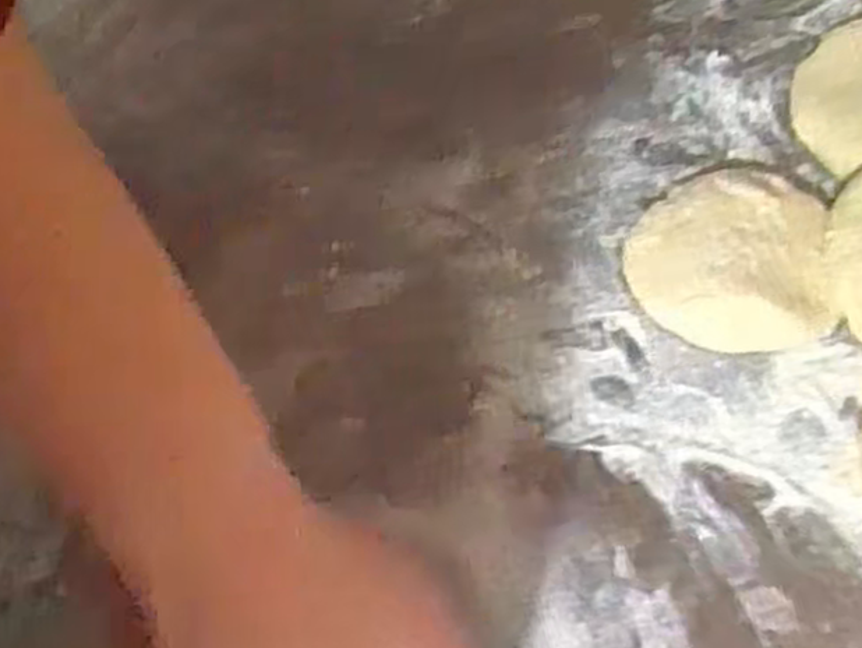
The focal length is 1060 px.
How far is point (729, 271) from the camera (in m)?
0.369
